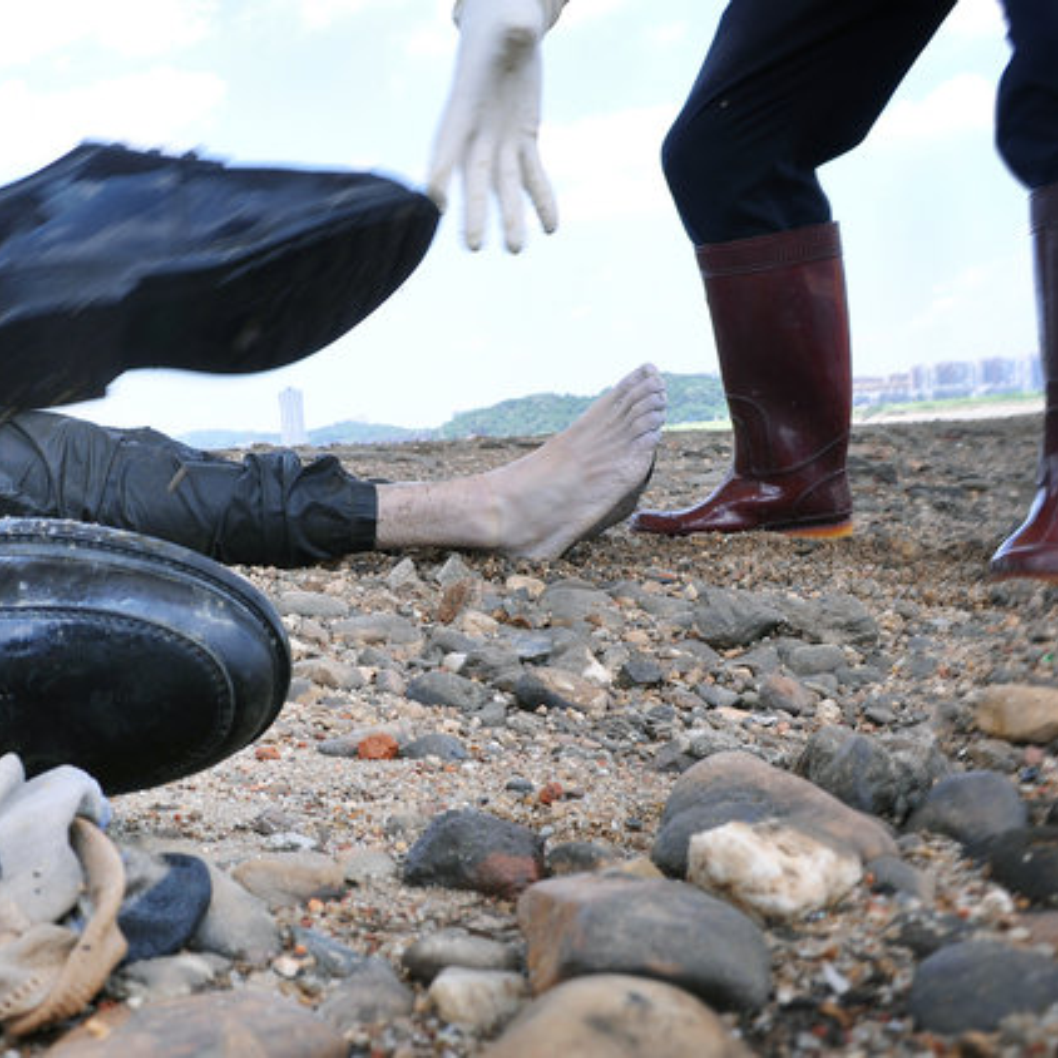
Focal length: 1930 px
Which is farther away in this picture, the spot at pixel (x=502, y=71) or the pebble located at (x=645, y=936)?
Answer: spot at pixel (x=502, y=71)
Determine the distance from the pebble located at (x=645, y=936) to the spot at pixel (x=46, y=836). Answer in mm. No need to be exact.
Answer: 239
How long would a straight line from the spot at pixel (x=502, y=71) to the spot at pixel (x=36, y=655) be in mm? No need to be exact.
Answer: 474
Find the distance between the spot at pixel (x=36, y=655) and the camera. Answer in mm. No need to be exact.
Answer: 852
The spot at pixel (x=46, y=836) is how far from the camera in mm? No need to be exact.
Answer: 763
